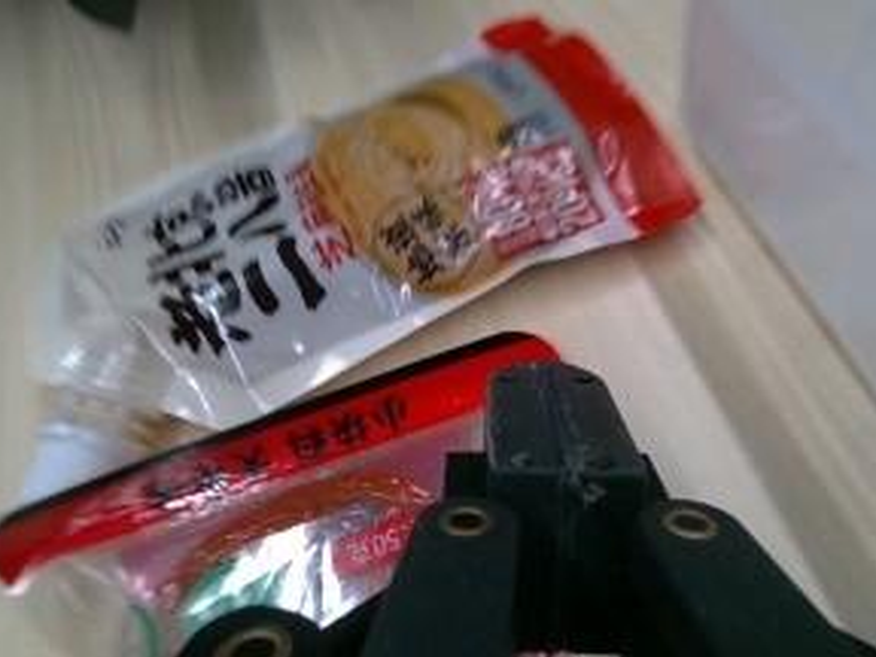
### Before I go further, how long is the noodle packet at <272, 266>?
0.159 m

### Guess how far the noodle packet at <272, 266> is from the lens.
0.149 m

